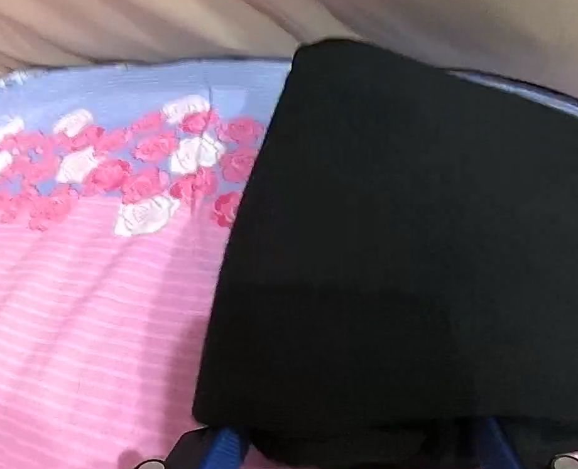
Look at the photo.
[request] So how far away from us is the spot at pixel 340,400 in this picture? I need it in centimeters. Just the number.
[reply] 8.8
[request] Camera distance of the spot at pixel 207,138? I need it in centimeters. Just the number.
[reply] 24.1
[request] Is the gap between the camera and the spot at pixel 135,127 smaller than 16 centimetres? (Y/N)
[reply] N
